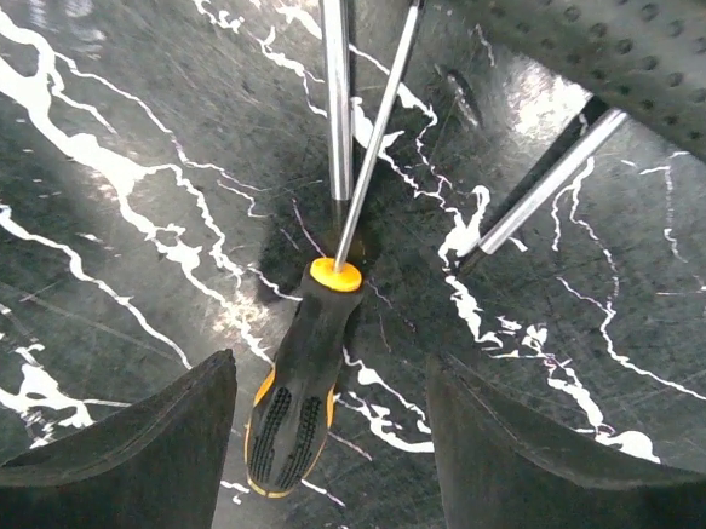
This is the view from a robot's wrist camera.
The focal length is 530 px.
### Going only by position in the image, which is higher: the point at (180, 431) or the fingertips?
The fingertips

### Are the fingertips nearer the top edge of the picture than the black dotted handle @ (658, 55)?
No

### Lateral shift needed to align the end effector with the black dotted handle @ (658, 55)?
5.5 cm right

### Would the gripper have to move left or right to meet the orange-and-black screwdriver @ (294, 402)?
Left

